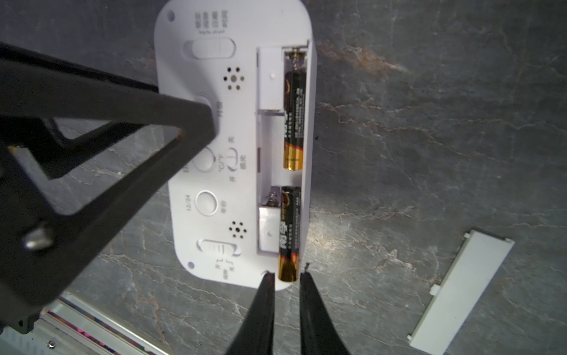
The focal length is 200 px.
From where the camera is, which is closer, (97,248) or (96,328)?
(97,248)

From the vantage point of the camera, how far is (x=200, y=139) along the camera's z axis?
9.1 centimetres

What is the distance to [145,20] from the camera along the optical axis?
0.141 meters

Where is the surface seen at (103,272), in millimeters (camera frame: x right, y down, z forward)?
(-182, 93, 199)

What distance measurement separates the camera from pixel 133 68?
0.490ft

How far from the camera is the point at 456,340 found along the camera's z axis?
148 millimetres

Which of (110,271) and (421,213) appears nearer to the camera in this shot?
(421,213)

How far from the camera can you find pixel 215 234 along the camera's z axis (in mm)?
110

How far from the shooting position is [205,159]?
0.334 ft

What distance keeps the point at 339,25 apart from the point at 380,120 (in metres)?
0.060

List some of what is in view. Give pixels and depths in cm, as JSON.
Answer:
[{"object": "thin white cover strip", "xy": [460, 291], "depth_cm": 13.7}, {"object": "white alarm", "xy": [242, 190], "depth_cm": 10.2}]

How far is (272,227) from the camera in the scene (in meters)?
0.104

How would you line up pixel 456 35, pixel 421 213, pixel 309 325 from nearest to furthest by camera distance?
pixel 309 325, pixel 456 35, pixel 421 213

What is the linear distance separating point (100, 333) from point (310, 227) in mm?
270

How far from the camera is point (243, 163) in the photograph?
98 mm

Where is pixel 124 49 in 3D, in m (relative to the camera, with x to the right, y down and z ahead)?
(-0.119, -0.085, 0.148)

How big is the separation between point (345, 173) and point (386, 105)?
0.047m

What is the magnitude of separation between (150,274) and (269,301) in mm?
173
